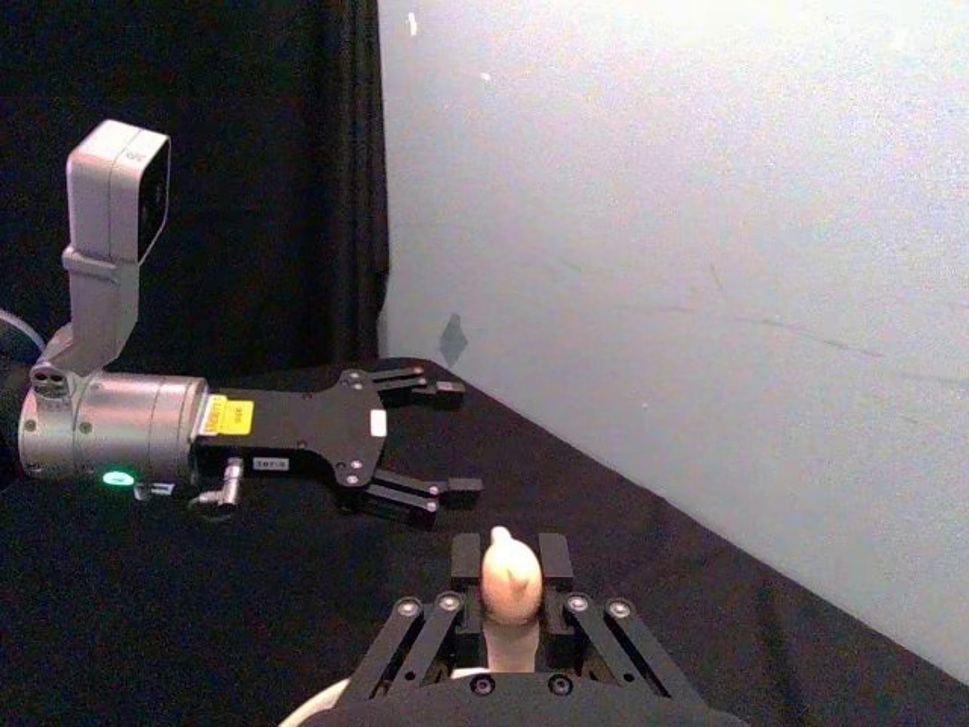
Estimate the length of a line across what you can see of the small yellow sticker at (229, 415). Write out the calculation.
Actual size: about 2.4 cm
Endpoints: (205, 415), (252, 415)
Size in the image = 252 - 205 = 47 px
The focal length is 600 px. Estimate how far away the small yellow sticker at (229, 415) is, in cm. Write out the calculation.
Distance from the camera = focal length * actual size / size in the image = 600 * 2.4 / 47 = 30.6 cm
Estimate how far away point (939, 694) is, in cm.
34.2
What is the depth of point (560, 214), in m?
0.606
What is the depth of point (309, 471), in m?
0.319
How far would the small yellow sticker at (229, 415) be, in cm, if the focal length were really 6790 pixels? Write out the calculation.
Distance from the camera = focal length * actual size / size in the image = 6790 * 2.4 / 47 = 346.7 cm
